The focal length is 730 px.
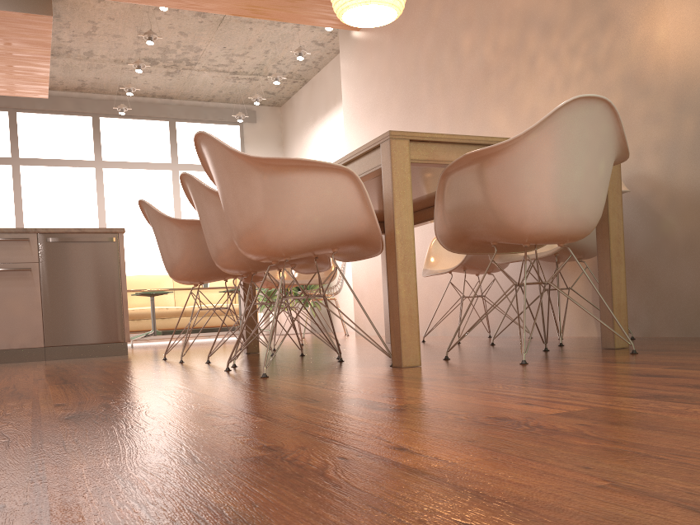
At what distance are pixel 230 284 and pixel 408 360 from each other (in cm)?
717

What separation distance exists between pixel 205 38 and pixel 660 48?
5.95m

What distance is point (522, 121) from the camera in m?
4.65

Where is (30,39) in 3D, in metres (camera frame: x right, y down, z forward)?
(-2.64, -1.83, 6.29)

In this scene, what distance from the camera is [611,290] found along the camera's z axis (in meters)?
2.87

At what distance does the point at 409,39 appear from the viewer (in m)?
6.00

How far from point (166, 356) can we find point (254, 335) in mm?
647

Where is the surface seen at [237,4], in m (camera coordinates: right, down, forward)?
(-0.92, -2.10, 6.22)

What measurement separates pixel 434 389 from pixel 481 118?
366cm

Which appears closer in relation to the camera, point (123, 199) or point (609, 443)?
point (609, 443)

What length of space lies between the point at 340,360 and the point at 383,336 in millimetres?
3235

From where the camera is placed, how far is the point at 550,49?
441 centimetres

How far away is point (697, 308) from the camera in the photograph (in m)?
3.41

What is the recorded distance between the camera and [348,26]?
679cm

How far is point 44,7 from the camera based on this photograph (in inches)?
230

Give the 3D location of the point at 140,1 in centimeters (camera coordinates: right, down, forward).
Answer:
(-167, -207, 608)

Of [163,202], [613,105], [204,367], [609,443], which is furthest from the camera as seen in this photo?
[163,202]

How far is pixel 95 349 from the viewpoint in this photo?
5.07 metres

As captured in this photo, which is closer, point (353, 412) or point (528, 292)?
point (353, 412)

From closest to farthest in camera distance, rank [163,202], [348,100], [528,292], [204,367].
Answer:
[204,367] → [528,292] → [348,100] → [163,202]

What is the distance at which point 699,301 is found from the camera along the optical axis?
3397 mm

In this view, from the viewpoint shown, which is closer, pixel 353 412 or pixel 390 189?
pixel 353 412

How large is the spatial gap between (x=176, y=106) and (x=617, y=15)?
25.5ft
